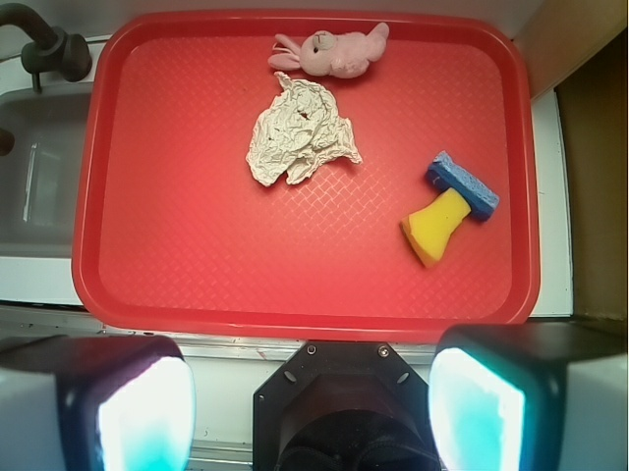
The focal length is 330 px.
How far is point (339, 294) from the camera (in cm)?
27.9
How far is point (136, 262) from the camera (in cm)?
28.6
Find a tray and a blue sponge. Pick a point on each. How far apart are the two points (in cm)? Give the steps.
Tray: at (197, 266), depth ≈ 28.5 cm
Blue sponge: at (463, 185), depth ≈ 25.9 cm
Difference in the image plane ≈ 23.3 cm
Depth difference = 28.5 − 25.9 = 2.6 cm
Distance = √(difference in the image plane² + depth difference²) = √(23.3² + 2.6²) = 23.4 cm
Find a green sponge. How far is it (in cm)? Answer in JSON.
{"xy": [436, 227], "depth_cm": 25.7}
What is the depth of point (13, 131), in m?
0.305
